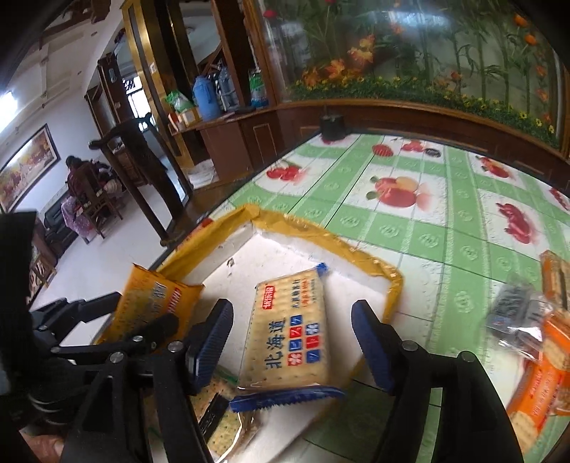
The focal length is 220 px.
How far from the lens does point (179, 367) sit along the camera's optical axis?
2.46 inches

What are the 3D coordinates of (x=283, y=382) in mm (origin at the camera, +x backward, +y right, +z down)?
(-106, -4, 77)

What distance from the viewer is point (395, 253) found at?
0.207m

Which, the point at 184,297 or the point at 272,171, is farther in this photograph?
the point at 272,171

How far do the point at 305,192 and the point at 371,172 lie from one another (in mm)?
118

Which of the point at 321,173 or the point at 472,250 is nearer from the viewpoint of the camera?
the point at 472,250

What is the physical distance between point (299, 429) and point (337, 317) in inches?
3.81

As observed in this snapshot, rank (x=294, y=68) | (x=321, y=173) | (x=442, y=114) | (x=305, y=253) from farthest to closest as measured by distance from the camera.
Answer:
(x=294, y=68) > (x=442, y=114) > (x=321, y=173) > (x=305, y=253)

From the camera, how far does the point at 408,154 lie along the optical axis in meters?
0.358

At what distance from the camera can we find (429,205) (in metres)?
0.246

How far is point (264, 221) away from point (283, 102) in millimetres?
1254

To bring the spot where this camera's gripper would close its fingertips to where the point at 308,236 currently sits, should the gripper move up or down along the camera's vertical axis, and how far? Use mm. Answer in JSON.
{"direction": "up", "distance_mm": 44}

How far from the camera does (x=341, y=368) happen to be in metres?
0.141

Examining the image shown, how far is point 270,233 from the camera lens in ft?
0.765

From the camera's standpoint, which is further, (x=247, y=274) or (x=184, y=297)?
(x=247, y=274)

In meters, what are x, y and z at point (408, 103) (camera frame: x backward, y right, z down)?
(-0.797, 0.579, -0.700)

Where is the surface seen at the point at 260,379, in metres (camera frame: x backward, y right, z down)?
(-0.111, -0.018, 0.079)

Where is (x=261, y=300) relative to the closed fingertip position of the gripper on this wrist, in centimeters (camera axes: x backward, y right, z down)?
(-4.2, -2.5, 0.8)

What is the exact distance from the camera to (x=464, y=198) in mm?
241

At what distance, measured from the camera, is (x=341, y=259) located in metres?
0.186

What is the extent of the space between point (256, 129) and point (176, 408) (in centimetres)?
142.1

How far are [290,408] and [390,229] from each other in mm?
206

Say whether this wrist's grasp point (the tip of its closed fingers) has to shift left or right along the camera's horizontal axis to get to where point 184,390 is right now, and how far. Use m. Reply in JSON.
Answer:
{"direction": "left", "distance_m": 0.035}

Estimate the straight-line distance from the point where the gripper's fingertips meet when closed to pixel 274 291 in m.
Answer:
0.047

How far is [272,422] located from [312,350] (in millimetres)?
70

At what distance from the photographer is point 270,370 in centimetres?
11.5

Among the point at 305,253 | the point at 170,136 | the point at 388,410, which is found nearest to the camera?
the point at 388,410
